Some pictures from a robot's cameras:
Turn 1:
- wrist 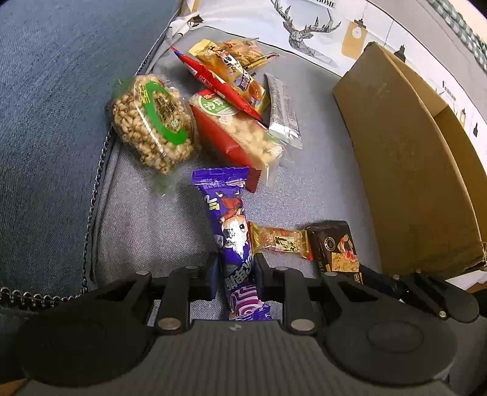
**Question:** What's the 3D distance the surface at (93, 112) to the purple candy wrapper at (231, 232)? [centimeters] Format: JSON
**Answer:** {"answer_cm": 11.5}

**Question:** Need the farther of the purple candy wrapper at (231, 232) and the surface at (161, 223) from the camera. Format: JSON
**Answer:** {"answer": "surface at (161, 223)"}

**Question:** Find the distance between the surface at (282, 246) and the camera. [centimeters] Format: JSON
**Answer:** {"answer_cm": 18.1}

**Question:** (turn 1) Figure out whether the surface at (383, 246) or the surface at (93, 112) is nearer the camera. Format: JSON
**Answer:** {"answer": "surface at (93, 112)"}

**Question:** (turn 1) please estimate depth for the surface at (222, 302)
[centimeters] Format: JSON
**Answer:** {"answer_cm": 15.4}

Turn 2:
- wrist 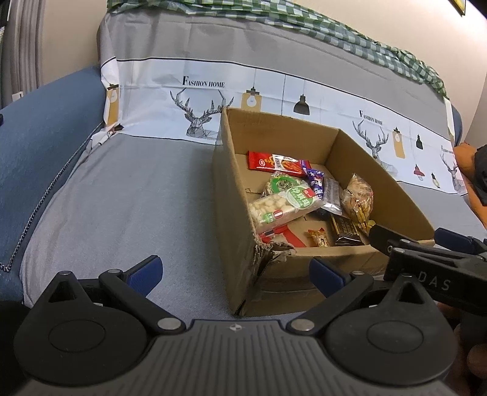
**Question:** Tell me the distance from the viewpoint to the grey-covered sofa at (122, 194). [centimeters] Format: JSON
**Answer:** {"answer_cm": 35.7}

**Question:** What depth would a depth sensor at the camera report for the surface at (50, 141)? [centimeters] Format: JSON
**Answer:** {"answer_cm": 26.7}

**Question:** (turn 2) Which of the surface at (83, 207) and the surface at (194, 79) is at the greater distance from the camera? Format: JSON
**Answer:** {"answer": "surface at (194, 79)"}

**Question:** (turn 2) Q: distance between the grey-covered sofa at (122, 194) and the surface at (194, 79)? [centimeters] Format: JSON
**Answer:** {"answer_cm": 42.9}

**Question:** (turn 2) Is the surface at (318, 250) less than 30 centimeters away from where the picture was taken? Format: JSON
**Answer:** {"answer": true}

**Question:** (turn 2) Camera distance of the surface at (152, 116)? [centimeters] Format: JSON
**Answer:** {"answer_cm": 59.1}

